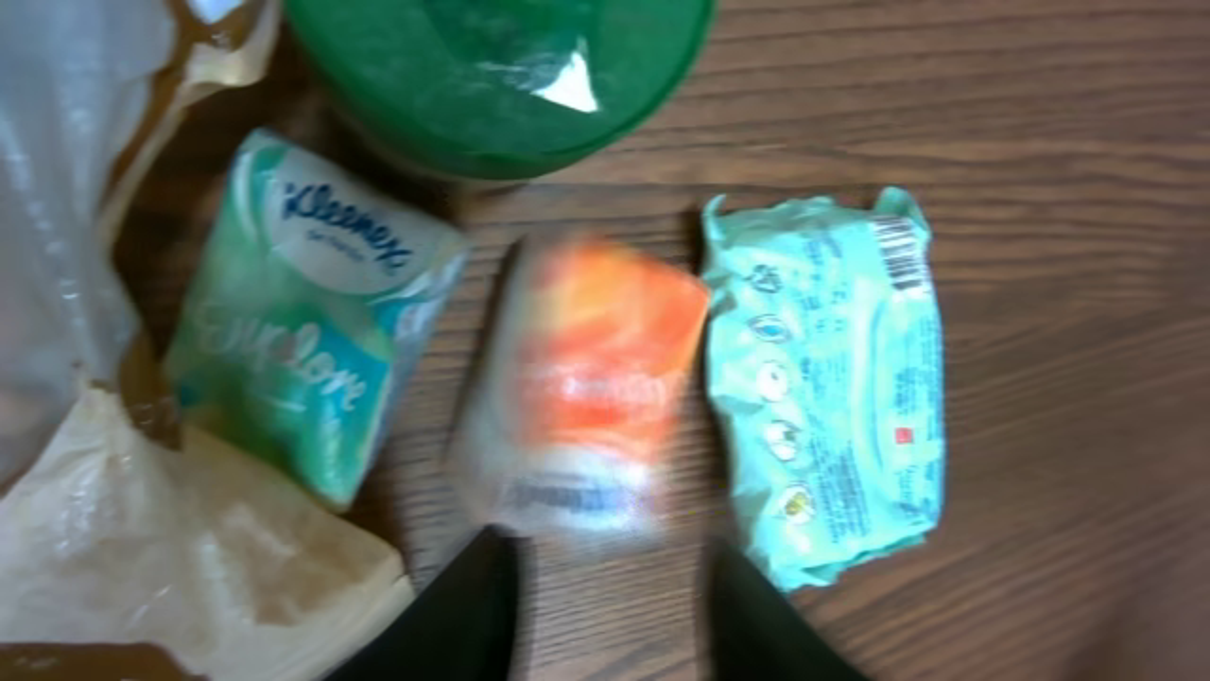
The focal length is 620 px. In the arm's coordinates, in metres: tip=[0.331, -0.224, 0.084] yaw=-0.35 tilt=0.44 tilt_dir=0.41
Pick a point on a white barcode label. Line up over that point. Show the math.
White barcode label: at (893, 227)
Spot straight below the gripper: (522, 439)
Offset right in the image: about 0.119 m
Offset up in the image: about 0.054 m
Image right, in the arm's axes = (cos(yaw), sin(yaw)) = (cos(-0.35), sin(-0.35)) = (0.939, -0.343)
Image up, in the arm's axes = (-sin(yaw), cos(yaw)) = (0.343, 0.939)
Move = offset right * image right + offset up * image up = 0.119 * (0.939, -0.343) + 0.054 * (0.343, 0.939) = (0.130, 0.010) m
Target = tip + move = (0.331, -0.224) + (0.130, 0.010) = (0.461, -0.214) m
Length of the move = sqrt(0.130^2 + 0.010^2) = 0.130 m
Lined up already (within 0.02 m)? 0.130 >= 0.02, so no
